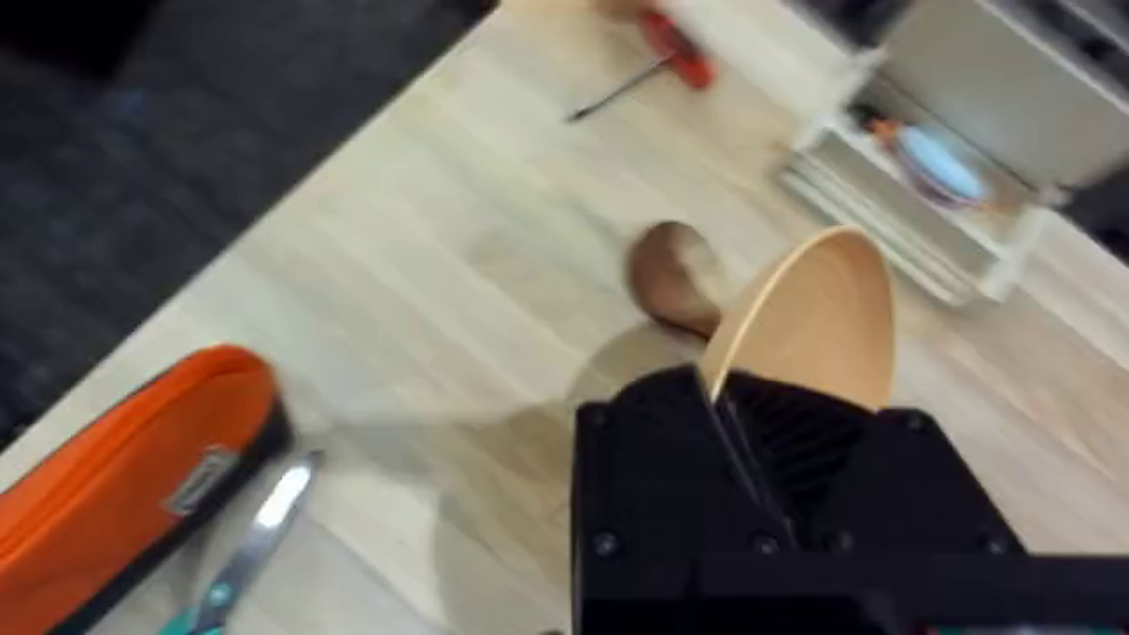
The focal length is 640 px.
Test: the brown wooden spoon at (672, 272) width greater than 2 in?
Yes
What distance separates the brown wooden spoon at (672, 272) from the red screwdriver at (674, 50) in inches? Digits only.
7.5
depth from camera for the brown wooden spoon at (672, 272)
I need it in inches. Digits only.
18.2
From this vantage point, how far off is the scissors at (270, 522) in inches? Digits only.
15.1
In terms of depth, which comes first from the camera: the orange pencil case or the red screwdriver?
orange pencil case
